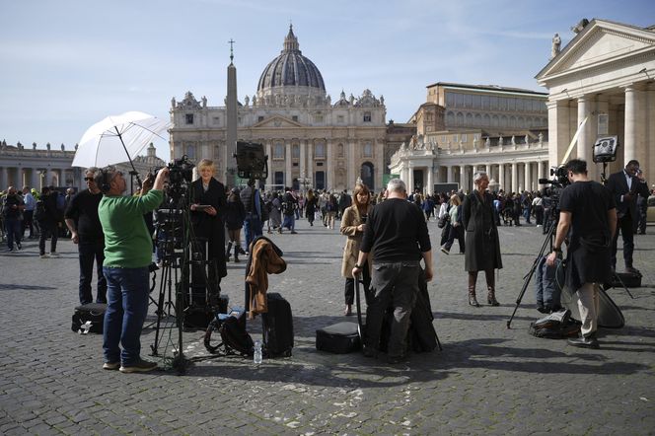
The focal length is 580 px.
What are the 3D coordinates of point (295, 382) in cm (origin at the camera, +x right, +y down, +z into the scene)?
(-26, 134, 472)

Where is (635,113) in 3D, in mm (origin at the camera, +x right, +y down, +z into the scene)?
(14225, -4803, 26734)

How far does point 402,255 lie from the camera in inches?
204

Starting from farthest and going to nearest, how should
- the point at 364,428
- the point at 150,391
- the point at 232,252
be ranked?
the point at 232,252
the point at 150,391
the point at 364,428

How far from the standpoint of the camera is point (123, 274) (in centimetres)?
486

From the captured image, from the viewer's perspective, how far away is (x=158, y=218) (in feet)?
19.5

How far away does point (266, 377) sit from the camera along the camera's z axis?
15.9 ft

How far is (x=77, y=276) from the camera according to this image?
1075 centimetres

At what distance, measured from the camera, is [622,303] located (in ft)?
24.6

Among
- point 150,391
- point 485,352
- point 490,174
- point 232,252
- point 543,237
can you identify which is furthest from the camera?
point 490,174

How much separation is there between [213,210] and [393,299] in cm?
238

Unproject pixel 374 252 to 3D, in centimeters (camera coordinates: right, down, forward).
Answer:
(43, 31, 529)

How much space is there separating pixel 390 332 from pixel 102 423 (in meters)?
2.61

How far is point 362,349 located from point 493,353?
123 centimetres

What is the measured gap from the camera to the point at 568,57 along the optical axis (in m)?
30.6

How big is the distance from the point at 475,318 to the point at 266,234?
632 inches

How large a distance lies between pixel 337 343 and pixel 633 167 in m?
6.79

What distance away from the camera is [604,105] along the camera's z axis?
100 feet

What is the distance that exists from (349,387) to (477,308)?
3.39 meters

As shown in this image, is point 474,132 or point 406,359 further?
point 474,132

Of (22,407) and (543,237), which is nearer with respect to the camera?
(22,407)

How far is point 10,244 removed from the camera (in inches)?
622

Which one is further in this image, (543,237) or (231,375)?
(543,237)
